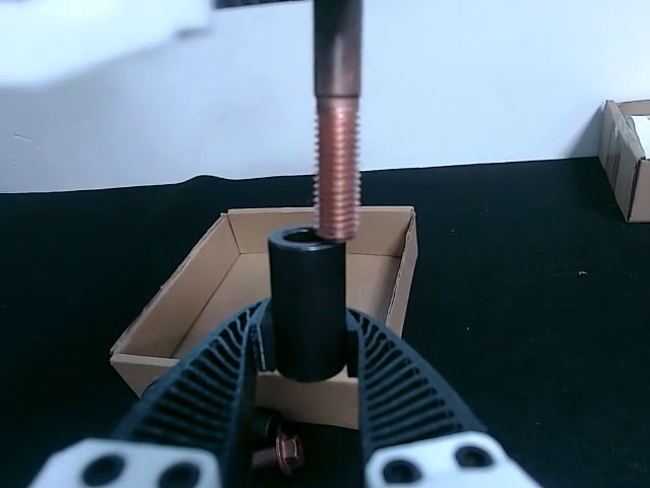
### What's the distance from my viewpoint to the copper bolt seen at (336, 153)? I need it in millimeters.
approximately 95 mm

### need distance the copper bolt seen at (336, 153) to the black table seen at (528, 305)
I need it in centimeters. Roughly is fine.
approximately 24 cm

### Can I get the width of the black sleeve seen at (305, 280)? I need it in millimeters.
approximately 19 mm

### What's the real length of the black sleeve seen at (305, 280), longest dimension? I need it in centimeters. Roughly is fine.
approximately 4 cm

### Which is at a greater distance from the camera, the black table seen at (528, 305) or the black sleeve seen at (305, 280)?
the black table

